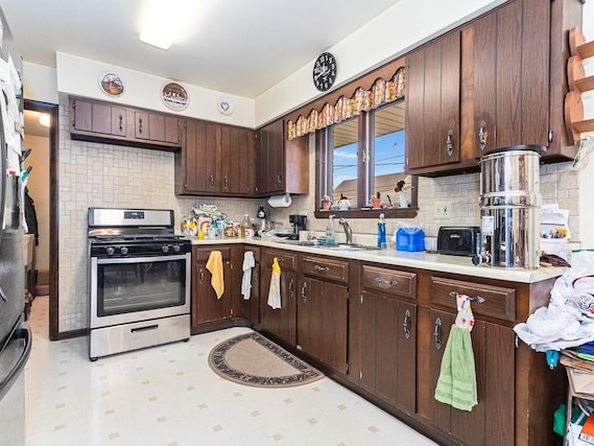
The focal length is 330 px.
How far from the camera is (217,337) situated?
10.6 feet

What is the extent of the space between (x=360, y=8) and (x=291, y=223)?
207cm

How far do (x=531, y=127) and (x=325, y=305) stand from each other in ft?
5.28

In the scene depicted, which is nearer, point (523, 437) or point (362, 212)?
point (523, 437)

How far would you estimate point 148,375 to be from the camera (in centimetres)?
245

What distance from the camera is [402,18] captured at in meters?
2.25

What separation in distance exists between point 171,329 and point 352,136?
2.48 m

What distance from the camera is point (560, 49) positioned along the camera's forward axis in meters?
1.59

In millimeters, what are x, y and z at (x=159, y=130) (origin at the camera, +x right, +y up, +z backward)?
(-1440, 968, -3444)

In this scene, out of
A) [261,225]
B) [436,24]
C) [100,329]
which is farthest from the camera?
[261,225]

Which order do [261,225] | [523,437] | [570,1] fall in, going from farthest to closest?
[261,225]
[570,1]
[523,437]

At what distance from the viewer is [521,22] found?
5.57 ft

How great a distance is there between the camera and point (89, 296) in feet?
9.18

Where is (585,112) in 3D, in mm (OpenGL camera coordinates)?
(1473, 567, -1760)

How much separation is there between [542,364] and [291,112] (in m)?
2.89

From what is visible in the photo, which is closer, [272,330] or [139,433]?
[139,433]

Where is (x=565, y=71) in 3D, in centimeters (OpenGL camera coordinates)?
(125, 71, -160)

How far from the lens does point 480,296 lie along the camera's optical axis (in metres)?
1.53

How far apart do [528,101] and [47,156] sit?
6204 millimetres

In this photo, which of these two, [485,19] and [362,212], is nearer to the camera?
[485,19]

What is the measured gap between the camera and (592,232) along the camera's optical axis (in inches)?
67.3

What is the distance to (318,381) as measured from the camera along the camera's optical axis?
7.84ft

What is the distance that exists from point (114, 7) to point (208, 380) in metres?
2.70
